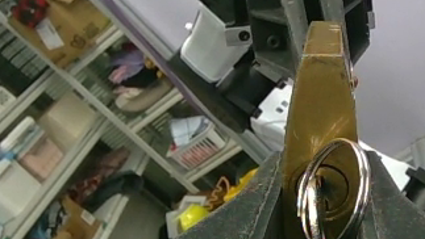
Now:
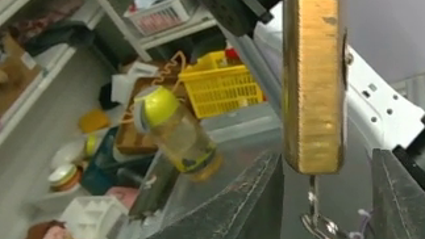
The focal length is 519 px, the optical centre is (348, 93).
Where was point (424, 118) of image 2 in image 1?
[408, 171]
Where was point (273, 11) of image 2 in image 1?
[261, 105]
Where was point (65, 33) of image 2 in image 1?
[117, 184]
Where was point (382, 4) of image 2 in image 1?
[367, 84]
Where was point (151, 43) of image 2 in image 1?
[196, 175]
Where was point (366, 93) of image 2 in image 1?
hidden
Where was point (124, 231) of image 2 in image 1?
out of view
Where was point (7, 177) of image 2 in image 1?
out of view
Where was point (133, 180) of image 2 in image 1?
out of view
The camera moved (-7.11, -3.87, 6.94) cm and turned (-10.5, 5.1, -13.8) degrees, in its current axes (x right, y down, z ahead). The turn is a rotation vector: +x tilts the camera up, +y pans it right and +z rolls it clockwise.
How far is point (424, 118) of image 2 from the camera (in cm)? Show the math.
Same point in image 1: (408, 171)
Lens distortion: small
Corrected for the turn = (408, 171) rotated by (10.5, -5.1, 13.8) degrees = (353, 82)
Disparity in x = 353 - 424 = -71 px
Pixels from centre = 353 - 348 = 5 px
Depth = (focal length · move right - pixels from centre · move ahead) / disparity = (519 · (-7.11) - 5 · 6.94) / (-71) = (-3690.09 - 34.7) / (-71) = -3724.79 / (-71) = 52.5 cm
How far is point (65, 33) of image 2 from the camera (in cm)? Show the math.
Same point in image 1: (117, 184)
Lens distortion: small
Corrected for the turn = (117, 184) rotated by (10.5, -5.1, 13.8) degrees = (57, 25)
Disparity in x = 57 - 65 = -8 px, too small to triangulate
Estimated depth ≈ 235.5 cm
